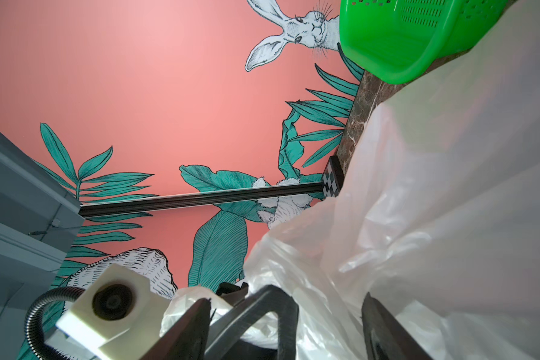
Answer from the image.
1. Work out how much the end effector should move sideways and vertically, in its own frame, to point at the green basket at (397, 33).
right by 19.2 centimetres; up by 15.0 centimetres
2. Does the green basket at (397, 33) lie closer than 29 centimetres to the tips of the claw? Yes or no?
no
